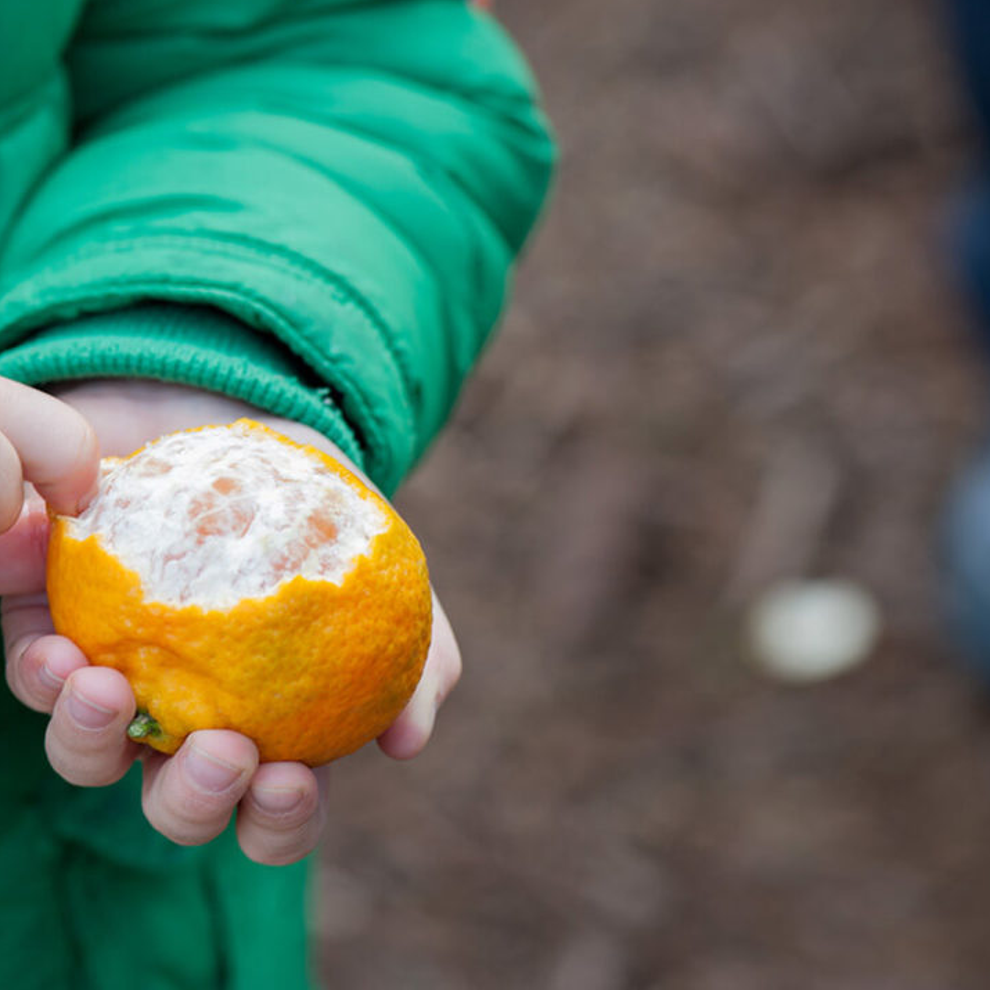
**Check whether the distance from the camera to the partially peeled orange is below 9.4 in.
a: Yes
b: No**
b

**Check whether the distance from the camera to the small white stone is below 60 in.
a: No
b: Yes**
b

**Check whether the distance from the camera to pixel (756,418) is below 80 in.
a: No
b: Yes**
b

